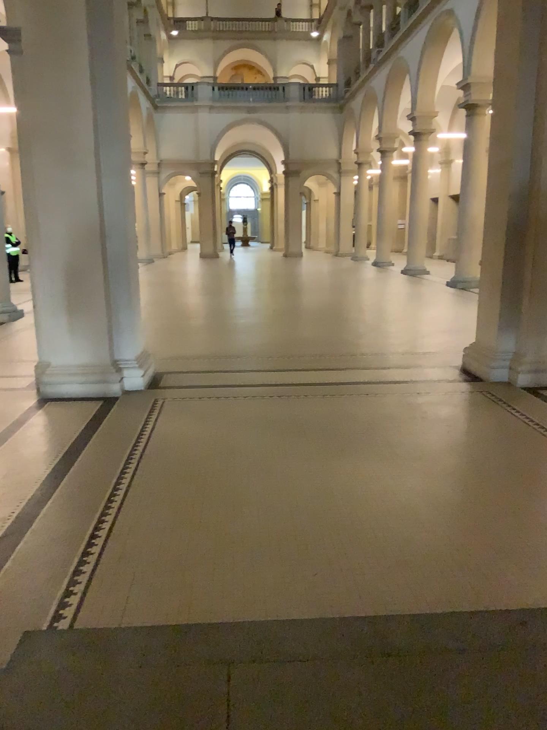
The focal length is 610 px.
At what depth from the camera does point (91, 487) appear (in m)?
3.53

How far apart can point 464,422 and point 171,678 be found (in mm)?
3173

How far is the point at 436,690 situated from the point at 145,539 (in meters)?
1.52

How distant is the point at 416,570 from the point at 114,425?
2.72 m

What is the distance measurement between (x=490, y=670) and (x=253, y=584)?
976 millimetres

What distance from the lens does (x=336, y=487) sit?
139 inches

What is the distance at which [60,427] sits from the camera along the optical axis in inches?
180

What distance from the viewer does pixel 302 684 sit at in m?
2.03

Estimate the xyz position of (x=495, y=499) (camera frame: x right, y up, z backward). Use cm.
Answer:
(123, -78, -334)

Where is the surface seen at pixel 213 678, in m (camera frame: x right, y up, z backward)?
(-0.20, -1.09, -2.06)

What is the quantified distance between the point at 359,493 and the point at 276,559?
2.73ft

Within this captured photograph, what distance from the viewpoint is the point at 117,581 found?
261 cm

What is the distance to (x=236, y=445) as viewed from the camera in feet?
13.9

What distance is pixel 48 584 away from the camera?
2578mm

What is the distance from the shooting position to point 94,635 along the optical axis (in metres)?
2.27

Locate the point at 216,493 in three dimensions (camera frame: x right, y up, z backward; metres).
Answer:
(-0.32, -0.78, -3.47)

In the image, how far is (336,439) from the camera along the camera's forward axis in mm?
4316
